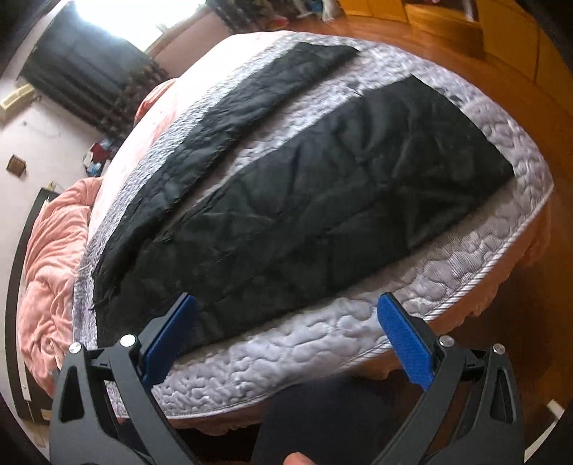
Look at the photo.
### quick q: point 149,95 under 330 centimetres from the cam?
Yep

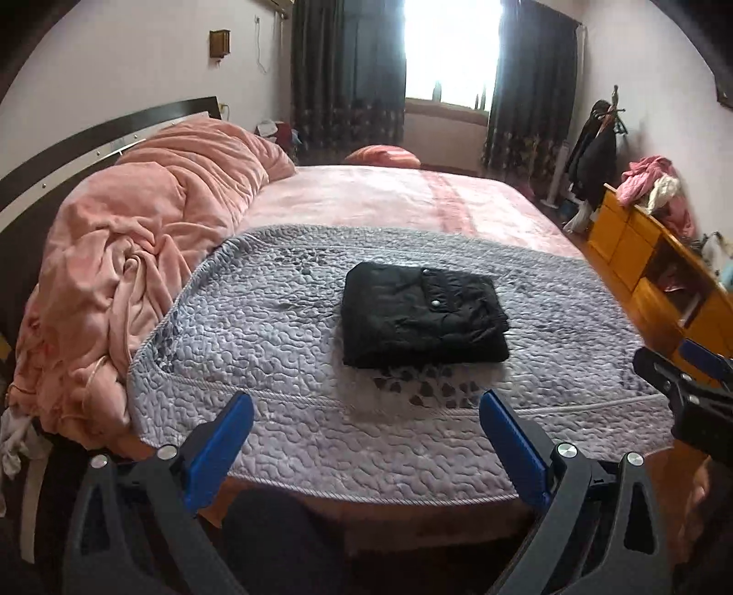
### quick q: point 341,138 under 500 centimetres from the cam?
Yep

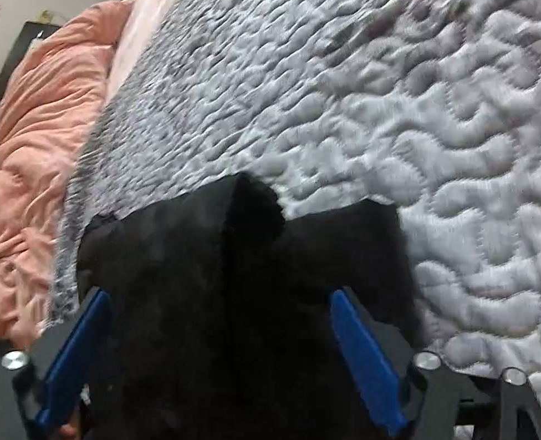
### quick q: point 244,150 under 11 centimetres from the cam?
Nope

